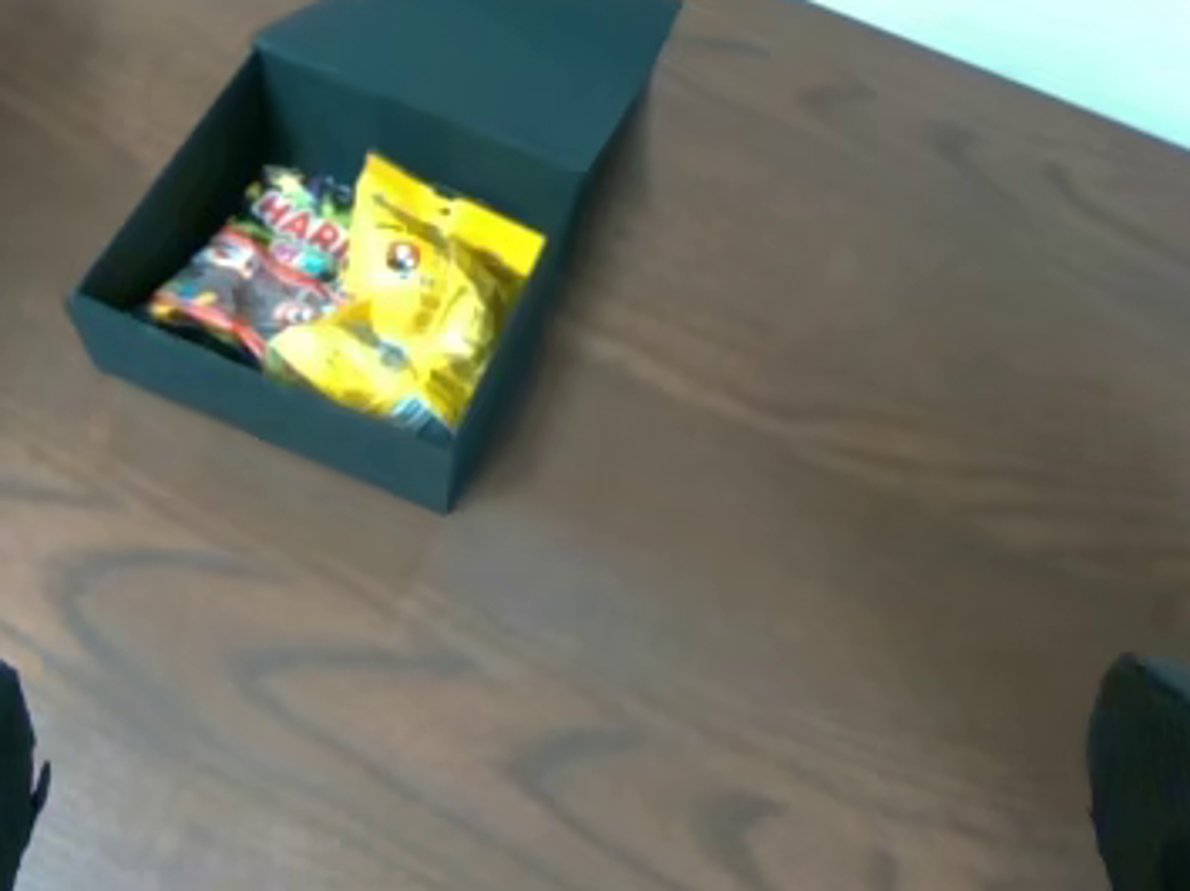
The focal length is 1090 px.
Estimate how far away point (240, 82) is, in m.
0.60
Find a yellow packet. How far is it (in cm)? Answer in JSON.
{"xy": [438, 260], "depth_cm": 58.2}
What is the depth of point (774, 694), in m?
0.54
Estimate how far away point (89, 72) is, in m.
0.67
